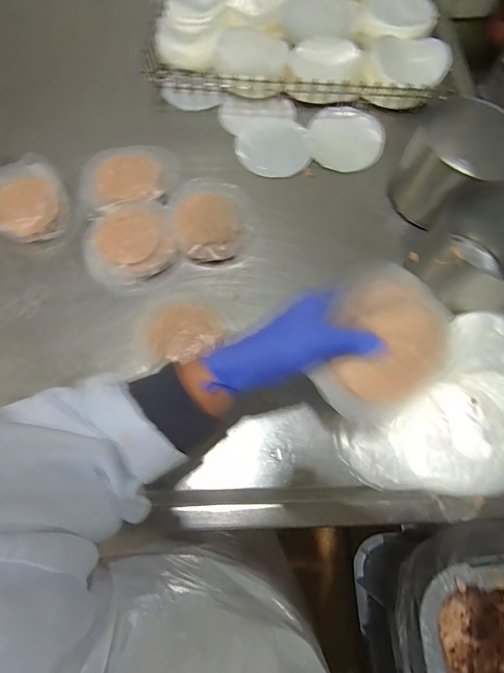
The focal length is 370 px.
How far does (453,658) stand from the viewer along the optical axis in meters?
0.437

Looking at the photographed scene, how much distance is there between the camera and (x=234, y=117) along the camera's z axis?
621 mm

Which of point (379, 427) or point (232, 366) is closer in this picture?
point (232, 366)

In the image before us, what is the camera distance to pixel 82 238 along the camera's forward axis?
529 millimetres

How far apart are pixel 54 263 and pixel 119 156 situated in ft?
0.596

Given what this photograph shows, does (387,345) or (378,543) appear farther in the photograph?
(378,543)

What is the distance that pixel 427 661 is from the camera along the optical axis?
13.34 inches

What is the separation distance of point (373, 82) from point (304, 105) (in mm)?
114

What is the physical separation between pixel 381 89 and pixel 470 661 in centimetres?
79.4

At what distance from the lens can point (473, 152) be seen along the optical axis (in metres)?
0.513

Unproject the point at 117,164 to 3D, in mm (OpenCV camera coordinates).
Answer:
(-196, -251, 537)

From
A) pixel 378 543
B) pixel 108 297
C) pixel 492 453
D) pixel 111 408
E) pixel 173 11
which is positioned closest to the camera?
pixel 111 408

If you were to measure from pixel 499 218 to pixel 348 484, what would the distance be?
1.259 ft

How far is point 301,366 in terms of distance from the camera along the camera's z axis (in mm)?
311

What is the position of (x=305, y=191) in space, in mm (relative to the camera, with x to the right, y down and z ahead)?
(83, -223, 567)

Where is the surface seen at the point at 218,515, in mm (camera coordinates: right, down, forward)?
(-37, 198, 406)

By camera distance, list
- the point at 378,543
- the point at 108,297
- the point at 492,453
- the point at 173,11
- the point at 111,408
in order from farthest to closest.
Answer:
the point at 173,11 → the point at 378,543 → the point at 108,297 → the point at 492,453 → the point at 111,408

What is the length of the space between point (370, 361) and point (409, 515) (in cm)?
20.3

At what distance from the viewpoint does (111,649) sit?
162mm

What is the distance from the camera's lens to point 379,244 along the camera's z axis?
546 millimetres

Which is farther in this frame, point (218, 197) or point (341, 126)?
point (341, 126)

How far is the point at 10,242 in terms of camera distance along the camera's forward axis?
1.717ft

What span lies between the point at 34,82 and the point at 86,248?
2.271 feet
